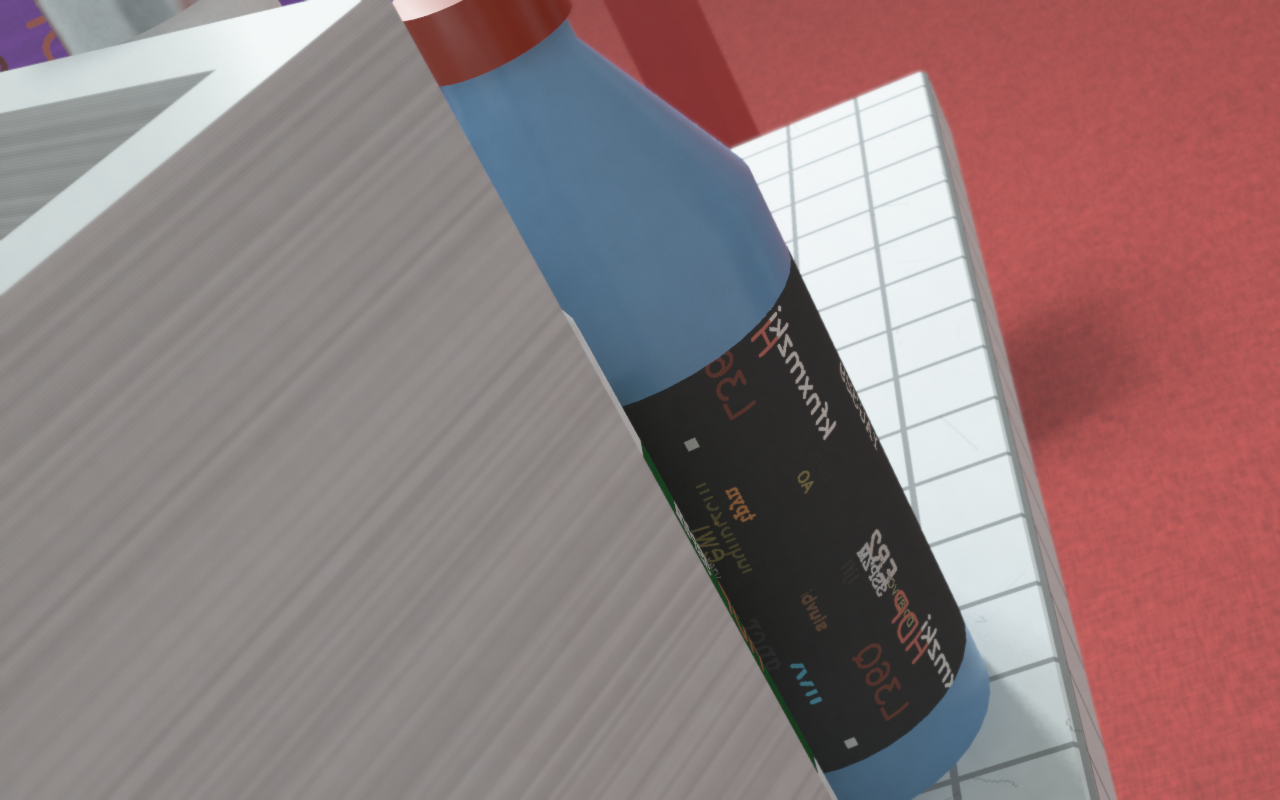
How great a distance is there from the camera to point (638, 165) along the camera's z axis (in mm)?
329

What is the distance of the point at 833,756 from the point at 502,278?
199 mm

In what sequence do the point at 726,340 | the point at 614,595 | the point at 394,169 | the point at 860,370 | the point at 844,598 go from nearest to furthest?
the point at 394,169 < the point at 614,595 < the point at 726,340 < the point at 844,598 < the point at 860,370

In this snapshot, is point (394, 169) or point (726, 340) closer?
point (394, 169)

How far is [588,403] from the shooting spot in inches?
8.48

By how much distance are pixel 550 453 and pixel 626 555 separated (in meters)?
0.02

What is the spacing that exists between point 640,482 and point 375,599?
4.1 centimetres

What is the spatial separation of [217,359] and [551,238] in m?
0.15

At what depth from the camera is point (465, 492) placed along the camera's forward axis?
0.20m

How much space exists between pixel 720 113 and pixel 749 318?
1323mm

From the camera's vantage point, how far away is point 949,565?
44.3cm

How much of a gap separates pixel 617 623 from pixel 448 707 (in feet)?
0.09

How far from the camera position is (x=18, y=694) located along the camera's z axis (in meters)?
0.16

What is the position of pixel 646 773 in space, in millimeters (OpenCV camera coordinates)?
(1, 44, 222)

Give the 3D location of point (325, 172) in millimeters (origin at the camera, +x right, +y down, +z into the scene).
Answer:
(-31, -23, 188)

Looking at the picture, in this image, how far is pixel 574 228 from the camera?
32.7 cm

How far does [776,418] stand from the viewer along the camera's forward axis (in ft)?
1.13

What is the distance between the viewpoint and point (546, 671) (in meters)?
0.21

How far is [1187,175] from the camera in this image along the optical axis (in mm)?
2136

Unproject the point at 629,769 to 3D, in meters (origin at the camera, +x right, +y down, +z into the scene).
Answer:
(-0.001, 0.043, 0.220)

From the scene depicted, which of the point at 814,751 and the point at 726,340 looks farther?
the point at 814,751

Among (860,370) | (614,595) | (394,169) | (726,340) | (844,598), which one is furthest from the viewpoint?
(860,370)

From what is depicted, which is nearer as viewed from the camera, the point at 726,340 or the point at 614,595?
the point at 614,595
